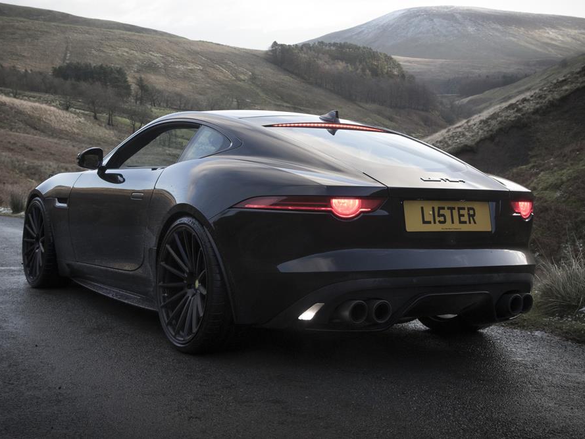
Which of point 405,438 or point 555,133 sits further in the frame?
point 555,133

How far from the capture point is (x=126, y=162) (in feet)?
16.2

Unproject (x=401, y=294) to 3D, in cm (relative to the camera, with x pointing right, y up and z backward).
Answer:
(52, -36, -330)

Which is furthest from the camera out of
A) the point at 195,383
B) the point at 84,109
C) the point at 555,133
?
the point at 84,109

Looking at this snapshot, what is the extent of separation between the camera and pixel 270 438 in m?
2.63

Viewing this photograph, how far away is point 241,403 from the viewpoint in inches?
119

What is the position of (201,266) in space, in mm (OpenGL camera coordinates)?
(-492, -257, -3692)

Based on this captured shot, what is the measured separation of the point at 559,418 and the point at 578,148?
11.3 meters

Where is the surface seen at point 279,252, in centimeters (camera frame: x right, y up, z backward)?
(-6, -16, -329)

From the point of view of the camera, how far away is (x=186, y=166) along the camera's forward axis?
4009 mm

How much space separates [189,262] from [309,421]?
51.4 inches

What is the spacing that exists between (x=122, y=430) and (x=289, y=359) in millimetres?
1260

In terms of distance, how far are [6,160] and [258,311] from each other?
46.9 meters

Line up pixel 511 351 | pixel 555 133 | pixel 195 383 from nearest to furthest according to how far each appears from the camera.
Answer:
pixel 195 383 → pixel 511 351 → pixel 555 133

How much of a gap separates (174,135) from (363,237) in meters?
1.80

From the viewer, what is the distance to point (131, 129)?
2864 inches

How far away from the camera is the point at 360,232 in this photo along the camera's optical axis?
326cm

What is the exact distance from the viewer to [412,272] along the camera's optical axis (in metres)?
3.30

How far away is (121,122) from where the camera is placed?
75.0 m

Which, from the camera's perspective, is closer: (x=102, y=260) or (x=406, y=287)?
(x=406, y=287)

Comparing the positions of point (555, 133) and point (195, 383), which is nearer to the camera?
point (195, 383)

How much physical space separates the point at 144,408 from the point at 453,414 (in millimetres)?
1325

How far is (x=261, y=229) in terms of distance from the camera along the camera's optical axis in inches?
131
